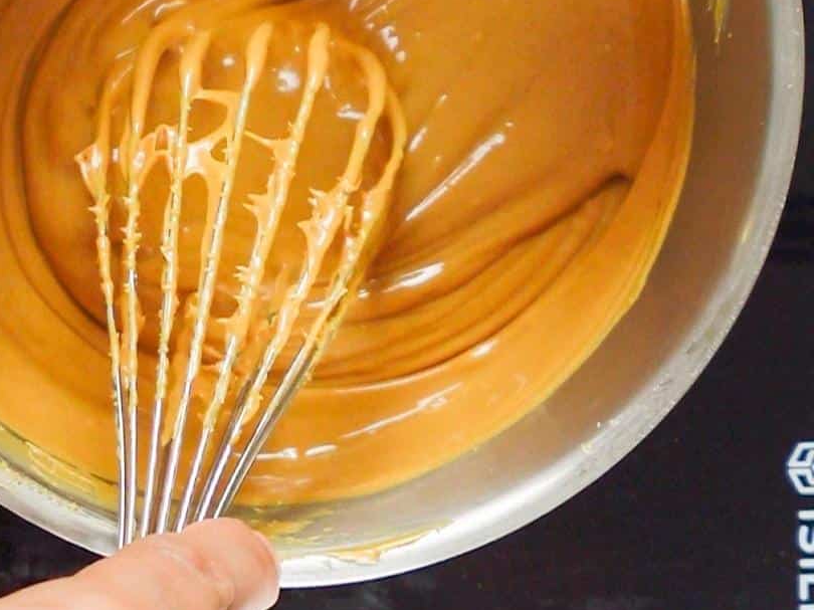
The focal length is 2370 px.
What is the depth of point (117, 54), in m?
0.411
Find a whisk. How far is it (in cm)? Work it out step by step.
Pixel: (230, 242)
Edges: (158, 532), (281, 17)
Apparent size = sqrt((281 - 158)**2 + (532 - 17)**2) = 529 px
Actual size ~ 9.1 cm
Distance from the camera = focal length * actual size / apparent size = 2370 * 9.1 / 529 = 40.8 cm
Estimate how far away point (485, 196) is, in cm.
40.8
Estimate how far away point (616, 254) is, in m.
0.399
